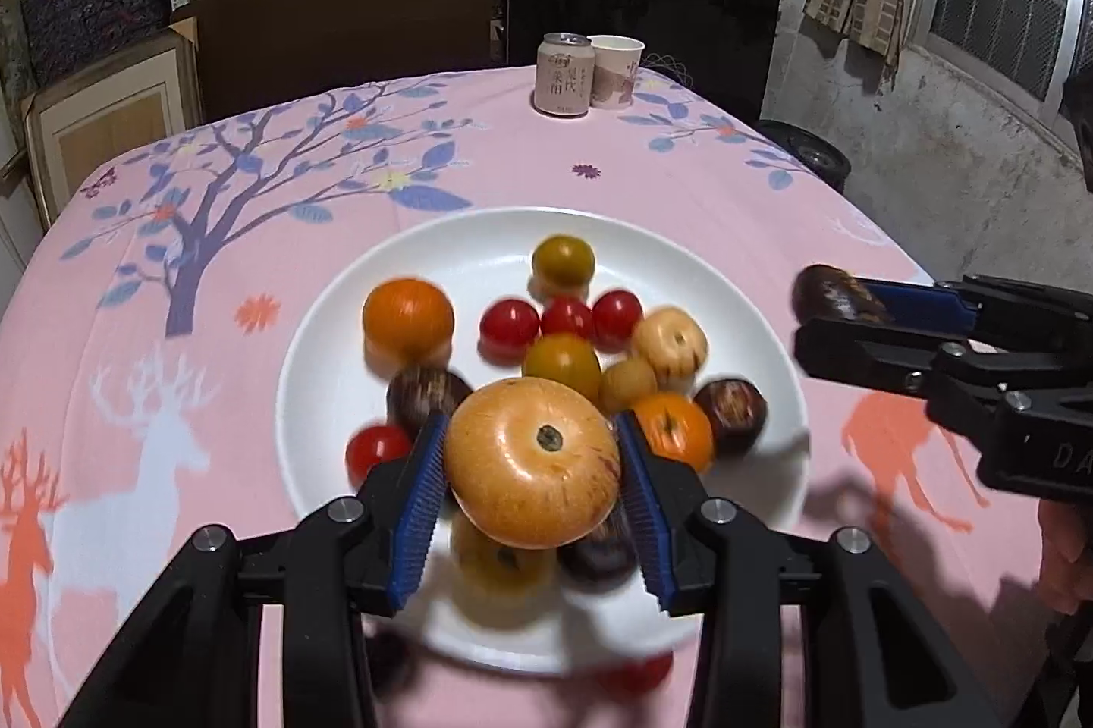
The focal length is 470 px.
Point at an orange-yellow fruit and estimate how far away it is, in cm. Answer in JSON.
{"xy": [534, 472], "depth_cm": 9.6}
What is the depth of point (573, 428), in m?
0.106
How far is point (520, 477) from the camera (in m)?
0.095
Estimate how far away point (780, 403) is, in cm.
21.5
